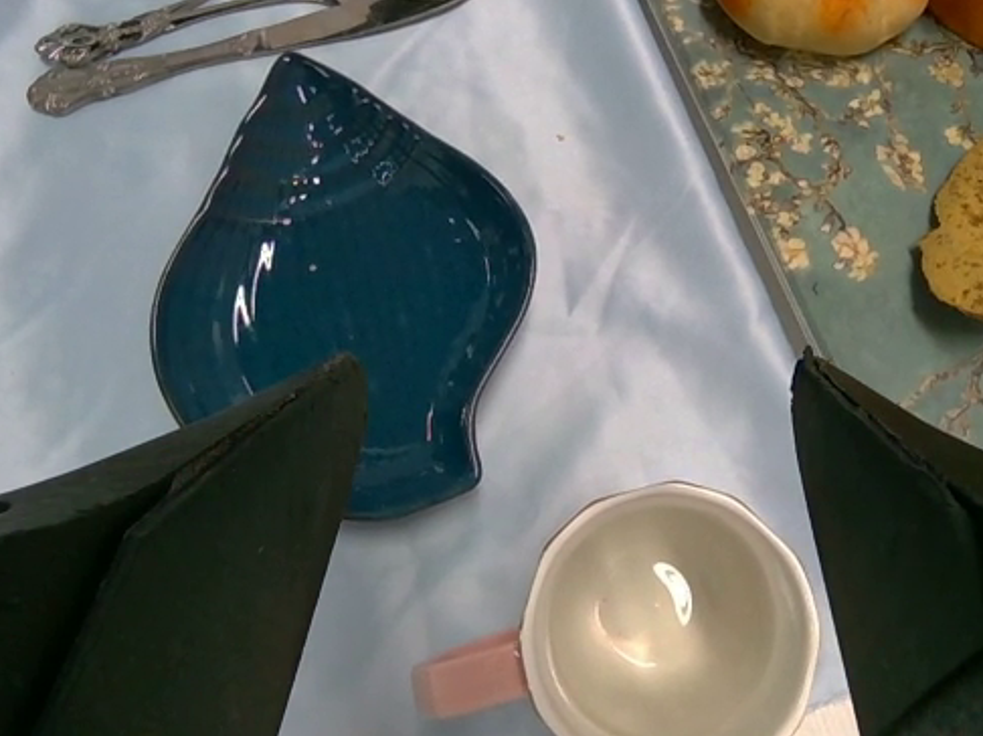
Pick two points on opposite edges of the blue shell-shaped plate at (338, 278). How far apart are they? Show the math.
True size ≈ 14.7 cm
Edge pixels: (196, 213), (489, 373)
Size in the image = √((489 − 196)² + (373 − 213)²) = 334 px
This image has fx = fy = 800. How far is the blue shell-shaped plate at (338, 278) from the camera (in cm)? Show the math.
Depth = focal length × true size / size in the image = 800 × 14.7 / 334 = 35.2 cm
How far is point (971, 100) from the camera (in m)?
0.399
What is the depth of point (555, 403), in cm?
34.9
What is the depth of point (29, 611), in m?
0.062
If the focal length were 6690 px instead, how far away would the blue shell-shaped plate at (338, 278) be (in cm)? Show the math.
Depth = focal length × true size / size in the image = 6690 × 14.7 / 334 = 294.4 cm
